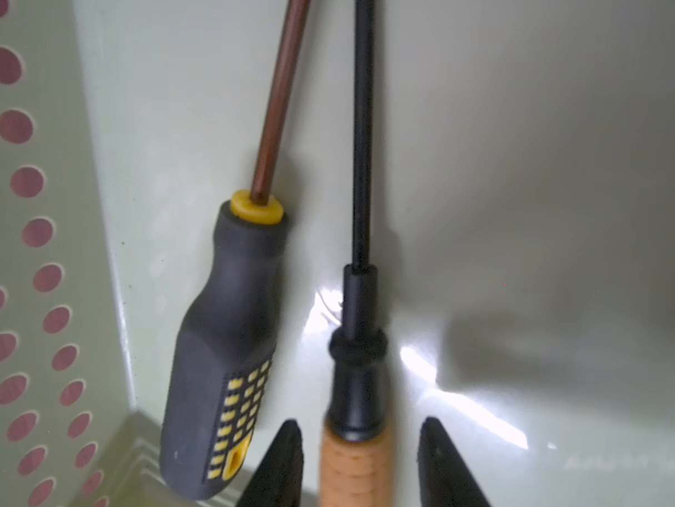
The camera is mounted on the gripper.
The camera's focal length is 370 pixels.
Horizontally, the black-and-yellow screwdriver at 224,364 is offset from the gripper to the left.
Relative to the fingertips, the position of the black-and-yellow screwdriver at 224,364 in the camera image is higher.
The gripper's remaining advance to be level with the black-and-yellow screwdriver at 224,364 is 0.6 inches.
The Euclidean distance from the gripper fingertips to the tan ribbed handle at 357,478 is 0.6 inches.
